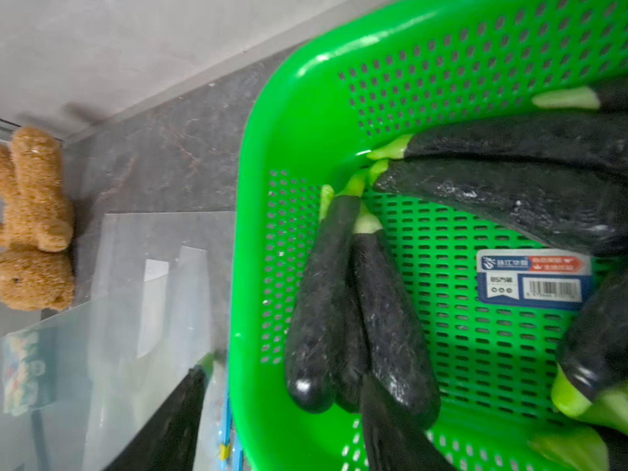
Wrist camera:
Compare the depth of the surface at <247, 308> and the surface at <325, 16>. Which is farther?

the surface at <325, 16>

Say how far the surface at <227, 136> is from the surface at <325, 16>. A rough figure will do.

about 161 millimeters

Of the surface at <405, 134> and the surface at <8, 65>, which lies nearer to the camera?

the surface at <405, 134>

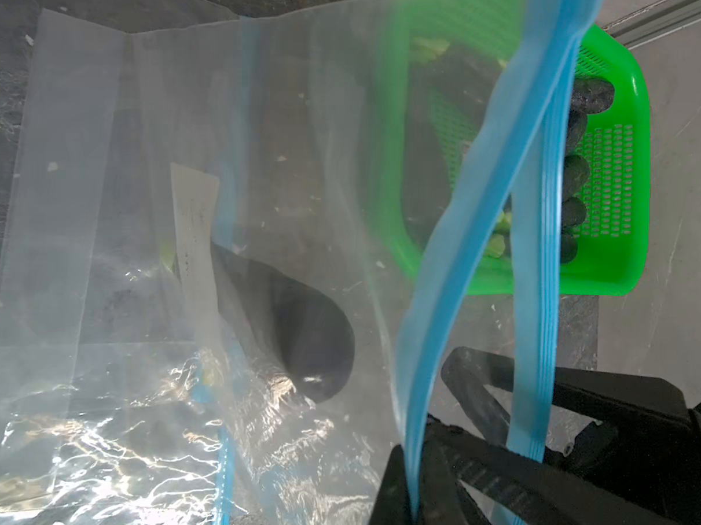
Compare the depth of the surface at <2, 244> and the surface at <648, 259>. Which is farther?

the surface at <648, 259>

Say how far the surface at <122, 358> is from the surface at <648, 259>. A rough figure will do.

about 664 millimeters

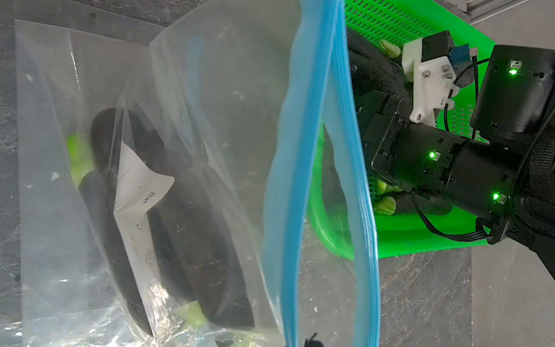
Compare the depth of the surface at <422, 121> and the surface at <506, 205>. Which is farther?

the surface at <422, 121>

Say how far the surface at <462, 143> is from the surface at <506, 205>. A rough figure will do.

about 57 millimeters

